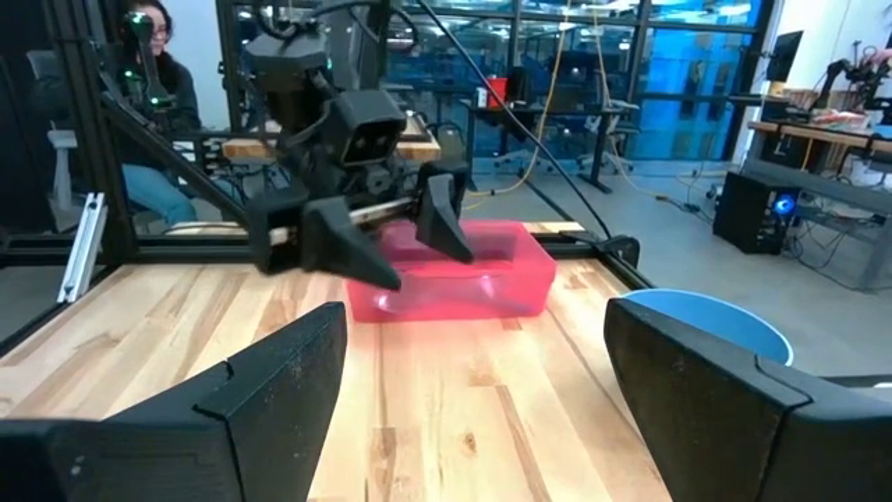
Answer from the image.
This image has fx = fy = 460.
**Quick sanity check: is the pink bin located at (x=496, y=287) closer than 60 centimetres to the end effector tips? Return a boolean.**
true

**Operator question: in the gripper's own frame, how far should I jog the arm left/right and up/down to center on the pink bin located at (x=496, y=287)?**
5.1 centimetres right and 17.9 centimetres down

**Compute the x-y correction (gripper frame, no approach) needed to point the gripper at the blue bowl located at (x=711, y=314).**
26.3 centimetres right and 17.1 centimetres down

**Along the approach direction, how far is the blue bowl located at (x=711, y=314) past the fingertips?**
31.3 centimetres

